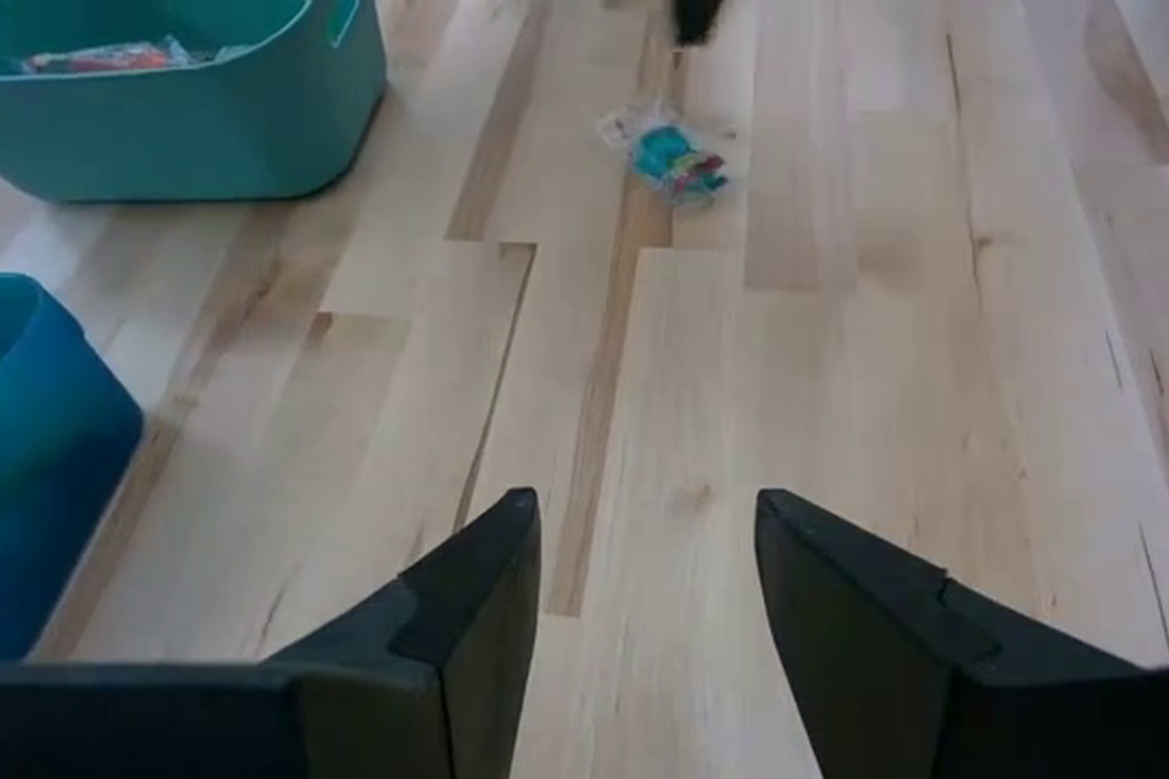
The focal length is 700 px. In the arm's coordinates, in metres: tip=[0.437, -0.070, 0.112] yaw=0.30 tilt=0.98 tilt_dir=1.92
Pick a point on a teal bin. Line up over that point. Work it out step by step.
Teal bin: at (241, 128)
Where the gripper would land: (652, 691)
Offset right in the image: about -0.157 m
Offset up in the image: about 0.211 m
Image right, in the arm's axes = (cos(yaw), sin(yaw)) = (cos(0.30), sin(0.30)) = (0.955, 0.296)
Image up, in the arm's axes = (-sin(yaw), cos(yaw)) = (-0.296, 0.955)
Move = offset right * image right + offset up * image up = -0.157 * (0.955, 0.296) + 0.211 * (-0.296, 0.955) = (-0.212, 0.155) m
Goal = tip + move = (0.437, -0.070) + (-0.212, 0.155) = (0.225, 0.085) m
Length of the move = sqrt((-0.212)^2 + 0.155^2) = 0.263 m
Lined up already (within 0.02 m)? 0.263 >= 0.02, so no
